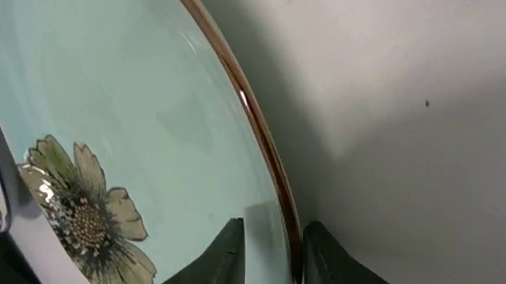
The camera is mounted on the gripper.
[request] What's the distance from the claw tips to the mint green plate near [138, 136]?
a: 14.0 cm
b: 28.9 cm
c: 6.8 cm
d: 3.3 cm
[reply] c
